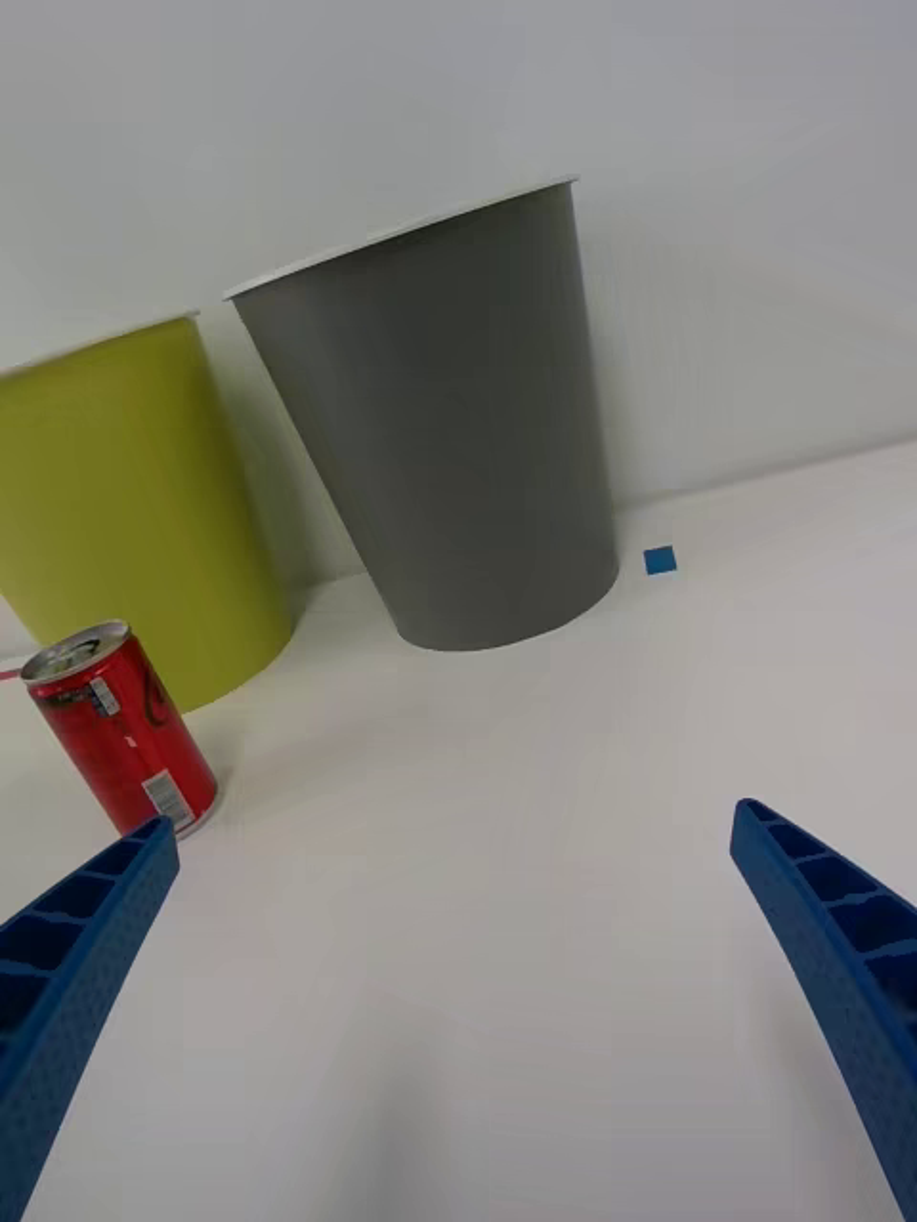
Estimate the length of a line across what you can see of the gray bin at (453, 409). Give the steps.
Actual span ≈ 22.9 cm
Edges: (397, 234), (528, 637)
Apparent span = √((528 − 397)² + (637 − 234)²) = 424 px
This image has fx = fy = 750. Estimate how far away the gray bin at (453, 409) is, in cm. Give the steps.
Distance from the camera = focal length × actual span ÷ apparent span = 750 × 22.9 ÷ 424 = 40.5 cm
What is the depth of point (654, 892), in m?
0.263
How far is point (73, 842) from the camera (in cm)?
39.7
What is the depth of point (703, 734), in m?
0.329
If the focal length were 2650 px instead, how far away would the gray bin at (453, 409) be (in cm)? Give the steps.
Distance from the camera = focal length × actual span ÷ apparent span = 2650 × 22.9 ÷ 424 = 143.1 cm
